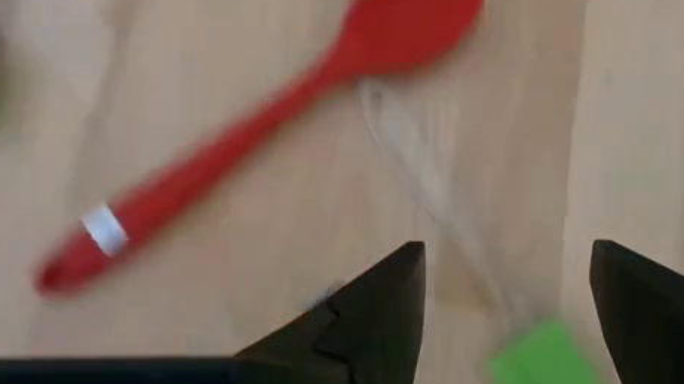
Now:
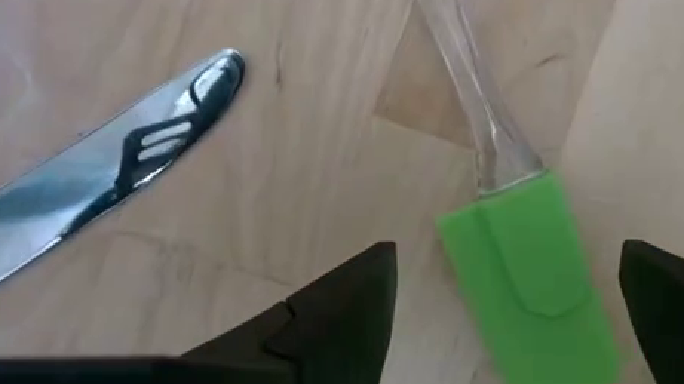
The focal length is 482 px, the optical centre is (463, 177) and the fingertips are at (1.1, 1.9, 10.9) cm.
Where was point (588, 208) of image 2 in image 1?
[587, 337]
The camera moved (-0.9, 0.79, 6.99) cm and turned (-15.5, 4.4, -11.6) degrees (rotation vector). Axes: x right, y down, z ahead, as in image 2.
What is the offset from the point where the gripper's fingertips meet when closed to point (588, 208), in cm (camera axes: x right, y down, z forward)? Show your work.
Same point in image 1: (587, 337)
Lens distortion: small
Corrected for the turn = (587, 337) rotated by (15.5, -4.4, 11.6) degrees = (523, 217)
Shift in x = 523 − 588 = -65 px
Pixels from centre = 523 − 463 = 60 px
Depth = (focal length × move right − pixels from centre × move ahead) / shift = (482 × (-0.9) − 60 × 6.99) / (-65) = (-433.8 − 419.4) / (-65) = -853.2 / (-65) = 13.1 cm
Right of the camera = (x − centre x) × depth / focal length = (588 − 463) × 13.1 / 482 = 3.4 cm
Down from the camera = (y − centre y) × depth / focal length = (208 − 177) × 13.1 / 482 = 0.8 cm
From the fingertips = (right, down, depth) − fingertips = (3.4, 0.8, 13.1) − (1.1, 1.9, 10.9) = (2.3, -1.1, 2.2) cm
If I closed now, would that point be between the fingertips? no
